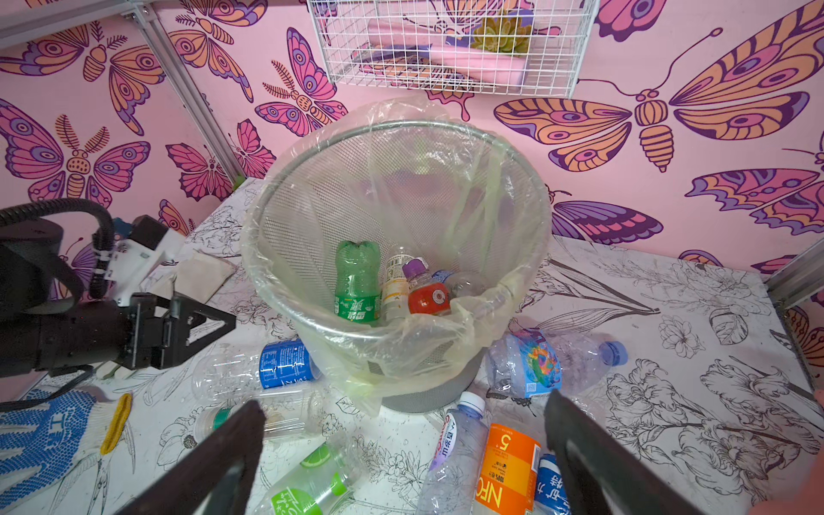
**Say whether I should move up or down, in my camera's view, to point at the small succulent at pixel column 490, row 40.**
up

**Say the depth of the green bottle at pixel column 356, row 256. Give it in centimeters.**
38

**how far till the fingertips are even with the small succulent at pixel column 490, row 40
Give it in centimeters.**
30

**The small succulent at pixel column 490, row 40 sideways from the fingers: how far in centimeters? Positive means right.**
+9

